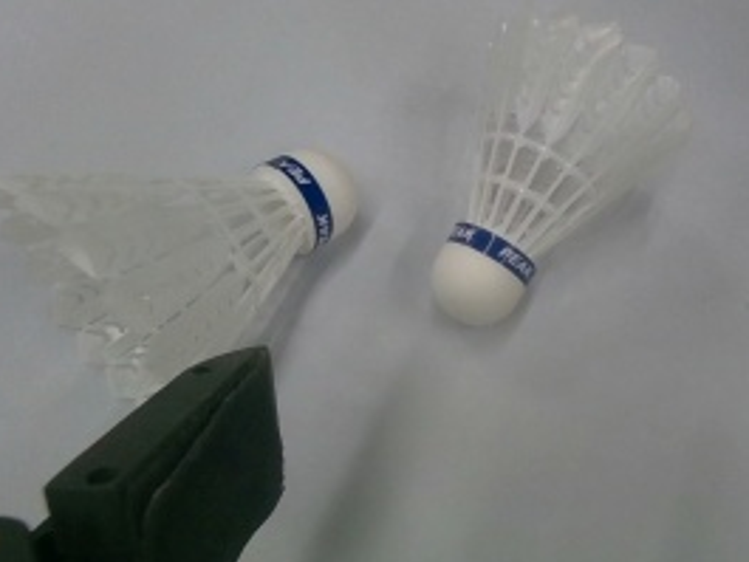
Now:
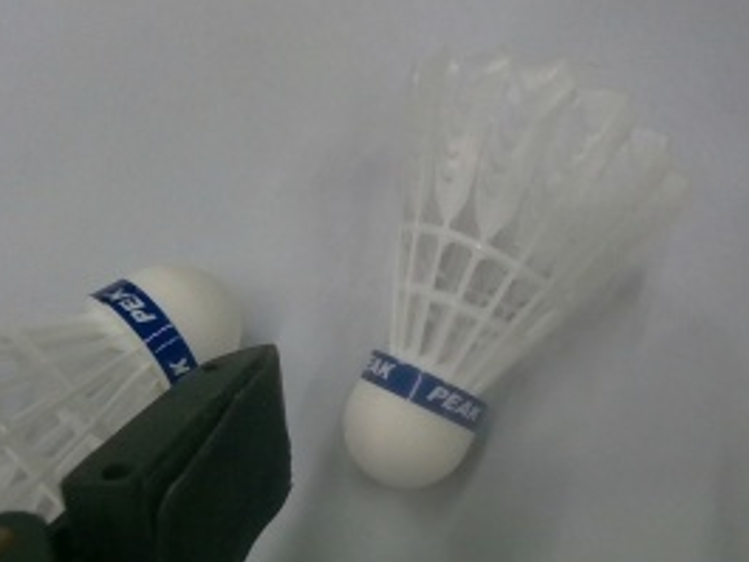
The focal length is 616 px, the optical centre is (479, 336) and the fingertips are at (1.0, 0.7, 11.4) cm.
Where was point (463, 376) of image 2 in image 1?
[523, 243]
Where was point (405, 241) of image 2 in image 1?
[487, 145]
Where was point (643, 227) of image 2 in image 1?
[659, 148]
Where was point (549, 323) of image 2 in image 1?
[587, 212]
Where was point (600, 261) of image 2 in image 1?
[626, 170]
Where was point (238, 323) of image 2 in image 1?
[356, 200]
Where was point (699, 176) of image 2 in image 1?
[702, 124]
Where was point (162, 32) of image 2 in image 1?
out of view
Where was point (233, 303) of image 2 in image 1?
[353, 185]
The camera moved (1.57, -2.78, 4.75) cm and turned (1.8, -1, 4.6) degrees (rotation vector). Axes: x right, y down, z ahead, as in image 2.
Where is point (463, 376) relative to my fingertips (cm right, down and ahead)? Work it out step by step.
Same point in image 1: (523, 243)
Lens distortion: small
Corrected for the turn = (523, 243) rotated by (-1.8, 1, -4.6) degrees = (527, 259)
Parallax in y = 259 − 376 = -117 px
Pixels from centre = 259 − 336 = -77 px
Depth = (focal length × move down − pixels from centre × move ahead) ÷ parallax = (616 × (-2.78) − (-77) × 4.75) ÷ (-117) = (-1712.48 − (-365.75)) ÷ (-117) = -1346.73 ÷ (-117) = 11.5 cm
Right of the camera = (x − centre x) × depth ÷ focal length = (463 − 479) × 11.5 ÷ 616 = -0.3 cm
Down from the camera = (y − centre y) × depth ÷ focal length = (376 − 336) × 11.5 ÷ 616 = 0.7 cm
From the fingertips = (right, down, depth) − fingertips = (-0.3, 0.7, 11.5) − (1.0, 0.7, 11.4) = (-1.3, 0.0, 0.1) cm
If I closed now, would that point be between the fingertips? yes
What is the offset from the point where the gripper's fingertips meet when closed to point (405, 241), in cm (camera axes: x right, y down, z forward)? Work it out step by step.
Same point in image 1: (487, 145)
Lens distortion: small
Corrected for the turn = (487, 145) rotated by (-1.8, 1, -4.6) degrees = (483, 166)
Parallax in x = 483 − 405 = 78 px
Pixels from centre = 483 − 479 = 4 px
Depth = (focal length × move right − pixels from centre × move ahead) ÷ parallax = (616 × 1.57 − 4 × 4.75) ÷ 78 = (967.12 − 19) ÷ 78 = 948.12 ÷ 78 = 12.2 cm
Right of the camera = (x − centre x) × depth ÷ focal length = (405 − 479) × 12.2 ÷ 616 = -1.5 cm
Down from the camera = (y − centre y) × depth ÷ focal length = (241 − 336) × 12.2 ÷ 616 = -1.9 cm
From the fingertips = (right, down, depth) − fingertips = (-1.5, -1.9, 12.2) − (1.0, 0.7, 11.4) = (-2.5, -2.6, 0.8) cm
If I closed now, would that point be between the fingertips? no
